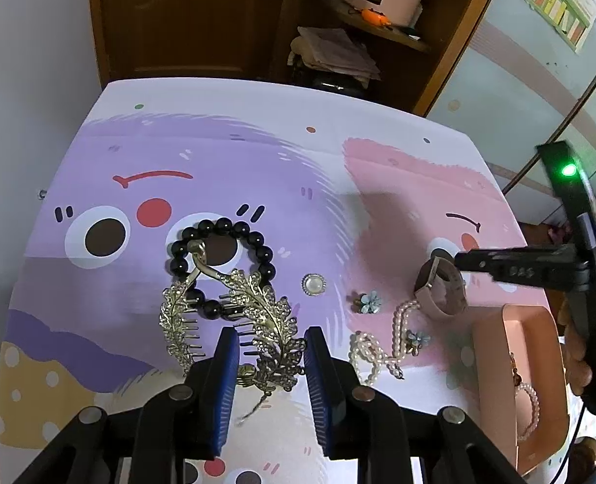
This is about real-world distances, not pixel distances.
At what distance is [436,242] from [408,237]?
0.136ft

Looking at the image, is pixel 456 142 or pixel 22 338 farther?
pixel 456 142

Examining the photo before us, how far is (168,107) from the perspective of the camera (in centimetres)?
34.2

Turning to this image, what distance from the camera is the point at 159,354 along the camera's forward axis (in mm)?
194

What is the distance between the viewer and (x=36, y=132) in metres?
0.684

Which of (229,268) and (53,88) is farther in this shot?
(53,88)

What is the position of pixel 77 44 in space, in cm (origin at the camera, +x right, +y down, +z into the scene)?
(-87.0, -85.4, 78.7)

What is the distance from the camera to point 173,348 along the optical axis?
13.5 cm

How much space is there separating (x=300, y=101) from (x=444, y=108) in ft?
2.412

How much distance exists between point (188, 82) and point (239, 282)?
1.207 feet

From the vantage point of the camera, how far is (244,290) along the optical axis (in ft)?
0.508

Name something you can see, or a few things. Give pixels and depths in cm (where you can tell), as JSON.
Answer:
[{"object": "brown wooden door", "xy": [190, 4]}, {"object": "metallic leaf-shaped comb", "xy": [264, 321], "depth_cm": 15.3}]

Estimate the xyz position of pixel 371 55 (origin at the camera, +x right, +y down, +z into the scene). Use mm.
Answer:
(329, -787, 1075)

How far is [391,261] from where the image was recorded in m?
0.295

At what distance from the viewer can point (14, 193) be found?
2.008ft

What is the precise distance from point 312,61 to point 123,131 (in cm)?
90.3

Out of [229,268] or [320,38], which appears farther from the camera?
[320,38]

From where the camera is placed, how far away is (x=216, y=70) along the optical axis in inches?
50.40
